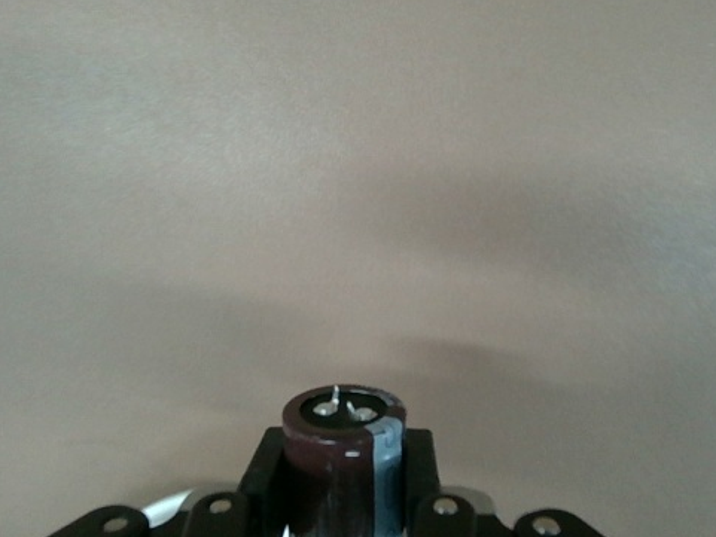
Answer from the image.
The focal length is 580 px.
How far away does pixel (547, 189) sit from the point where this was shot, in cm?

That's 21.3 cm.

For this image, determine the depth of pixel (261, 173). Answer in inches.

About 8.7 in from the camera.

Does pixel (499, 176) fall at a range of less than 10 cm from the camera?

nope

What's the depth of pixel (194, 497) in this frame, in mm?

The camera is 138 mm from pixel (194, 497).

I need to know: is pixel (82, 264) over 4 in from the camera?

yep

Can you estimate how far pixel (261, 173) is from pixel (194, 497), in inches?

Looks like 4.8 in.

